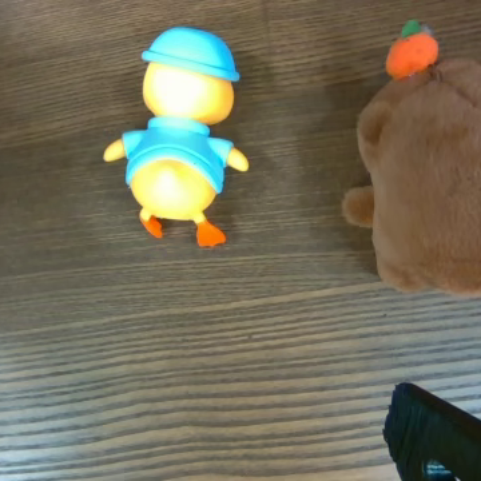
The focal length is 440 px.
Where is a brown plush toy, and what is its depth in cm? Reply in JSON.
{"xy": [474, 207], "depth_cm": 17.2}
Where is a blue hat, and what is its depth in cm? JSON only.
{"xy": [190, 48], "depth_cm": 22.3}
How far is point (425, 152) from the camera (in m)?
0.184
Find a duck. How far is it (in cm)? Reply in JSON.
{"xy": [178, 158], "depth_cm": 21.8}
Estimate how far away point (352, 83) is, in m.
0.257
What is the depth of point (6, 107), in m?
0.280
